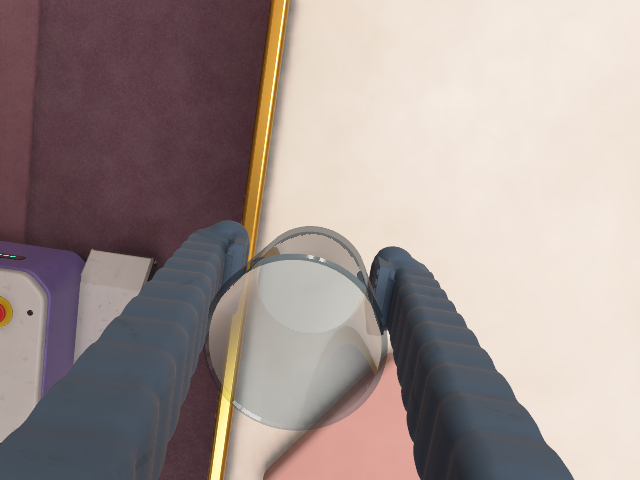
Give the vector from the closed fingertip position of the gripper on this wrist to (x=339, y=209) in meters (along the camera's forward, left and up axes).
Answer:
(0.220, -0.027, 0.052)

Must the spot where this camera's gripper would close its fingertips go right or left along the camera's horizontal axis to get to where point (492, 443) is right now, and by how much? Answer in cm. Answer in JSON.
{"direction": "right", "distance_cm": 4.4}

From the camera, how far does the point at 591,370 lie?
1.816 ft

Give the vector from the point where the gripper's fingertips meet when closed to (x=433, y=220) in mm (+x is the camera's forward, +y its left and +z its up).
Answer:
(223, -123, 41)

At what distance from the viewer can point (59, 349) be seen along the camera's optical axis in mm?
806

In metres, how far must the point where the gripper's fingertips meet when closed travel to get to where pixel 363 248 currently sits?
0.233

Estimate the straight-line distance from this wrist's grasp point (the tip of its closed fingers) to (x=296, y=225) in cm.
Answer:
22.6

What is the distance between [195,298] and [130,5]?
2.917 ft

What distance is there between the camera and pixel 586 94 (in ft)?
1.663

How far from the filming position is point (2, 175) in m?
0.938

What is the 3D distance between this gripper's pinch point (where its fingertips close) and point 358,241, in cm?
23.1

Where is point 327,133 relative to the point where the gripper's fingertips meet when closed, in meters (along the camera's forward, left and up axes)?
(0.208, -0.015, 0.127)

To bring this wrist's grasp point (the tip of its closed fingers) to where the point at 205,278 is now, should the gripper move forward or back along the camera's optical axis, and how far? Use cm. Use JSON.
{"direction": "back", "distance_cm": 9.9}

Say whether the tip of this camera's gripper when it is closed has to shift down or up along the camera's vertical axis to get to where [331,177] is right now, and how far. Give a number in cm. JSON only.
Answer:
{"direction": "up", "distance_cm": 8.4}

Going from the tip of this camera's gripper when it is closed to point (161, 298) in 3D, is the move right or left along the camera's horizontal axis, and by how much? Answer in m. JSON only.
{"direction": "left", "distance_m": 0.045}

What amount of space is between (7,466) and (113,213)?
3.103 ft

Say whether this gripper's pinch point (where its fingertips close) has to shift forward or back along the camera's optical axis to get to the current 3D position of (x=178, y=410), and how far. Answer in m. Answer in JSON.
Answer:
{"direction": "back", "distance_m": 0.157}

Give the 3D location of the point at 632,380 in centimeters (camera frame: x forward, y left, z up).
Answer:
(55.6, -33.7, -15.2)

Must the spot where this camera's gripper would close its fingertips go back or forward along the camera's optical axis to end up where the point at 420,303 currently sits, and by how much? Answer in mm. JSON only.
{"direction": "back", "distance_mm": 85}

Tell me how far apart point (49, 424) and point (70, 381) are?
15 mm
